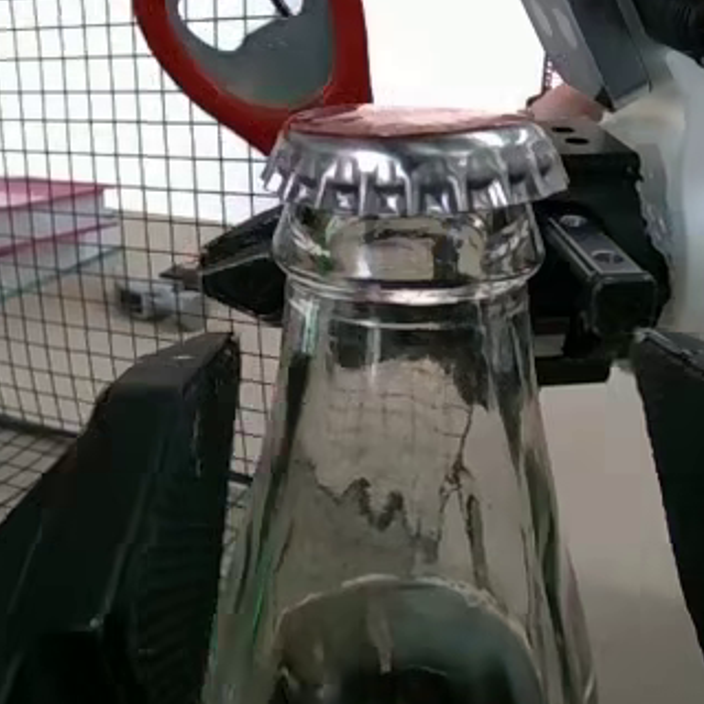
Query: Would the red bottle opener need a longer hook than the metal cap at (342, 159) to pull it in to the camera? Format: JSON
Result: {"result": "yes"}
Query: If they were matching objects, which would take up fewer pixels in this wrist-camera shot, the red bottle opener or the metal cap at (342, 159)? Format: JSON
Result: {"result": "the red bottle opener"}
